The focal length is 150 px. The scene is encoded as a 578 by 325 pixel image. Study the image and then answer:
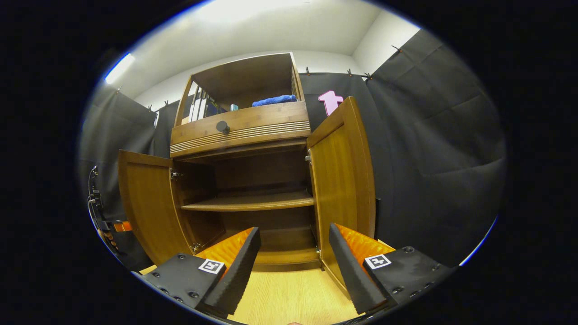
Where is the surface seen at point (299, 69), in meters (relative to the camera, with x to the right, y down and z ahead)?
(0.088, -1.014, 1.056)

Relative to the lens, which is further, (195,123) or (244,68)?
(244,68)

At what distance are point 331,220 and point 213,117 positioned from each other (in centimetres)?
56.3

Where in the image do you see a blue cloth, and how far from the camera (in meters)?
(275, 100), 0.513 meters

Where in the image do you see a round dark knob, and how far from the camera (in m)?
(221, 126), 0.424 m

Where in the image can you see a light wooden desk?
[289, 298]

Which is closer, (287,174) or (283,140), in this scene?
(283,140)

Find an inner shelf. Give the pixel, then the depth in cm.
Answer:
[248, 203], 53.6 cm

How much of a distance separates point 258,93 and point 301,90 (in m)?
0.53

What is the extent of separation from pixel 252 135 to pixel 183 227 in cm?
53.1

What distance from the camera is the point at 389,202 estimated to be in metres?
0.86

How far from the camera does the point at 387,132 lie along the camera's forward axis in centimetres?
92.4

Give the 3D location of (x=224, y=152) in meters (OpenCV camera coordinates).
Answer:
(-0.232, -0.055, 0.468)

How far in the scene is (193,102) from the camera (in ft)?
1.91

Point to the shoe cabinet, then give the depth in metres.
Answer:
(244, 136), 0.458 metres

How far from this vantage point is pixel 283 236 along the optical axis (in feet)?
2.43

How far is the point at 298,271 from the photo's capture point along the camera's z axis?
47.8 centimetres

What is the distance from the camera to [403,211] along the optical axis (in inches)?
29.60

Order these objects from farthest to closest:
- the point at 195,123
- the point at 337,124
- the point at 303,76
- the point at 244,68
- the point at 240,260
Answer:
1. the point at 303,76
2. the point at 244,68
3. the point at 195,123
4. the point at 337,124
5. the point at 240,260

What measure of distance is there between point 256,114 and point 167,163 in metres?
0.42

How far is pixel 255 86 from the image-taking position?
828mm

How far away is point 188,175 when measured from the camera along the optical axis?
55.6cm
